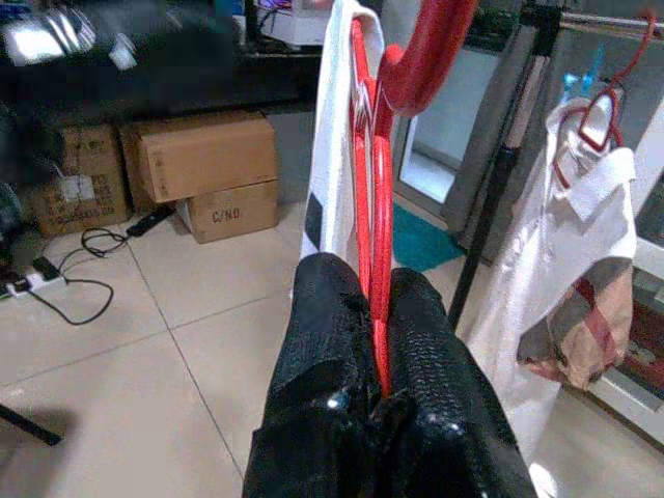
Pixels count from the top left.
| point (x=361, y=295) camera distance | 7.9 centimeters |
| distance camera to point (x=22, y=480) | 82.3 centimeters |
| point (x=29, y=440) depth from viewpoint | 88.1 centimeters |
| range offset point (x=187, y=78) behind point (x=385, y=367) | 7.4 centimeters |
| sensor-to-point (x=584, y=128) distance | 50.6 centimeters |
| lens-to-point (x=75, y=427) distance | 90.1 centimeters |
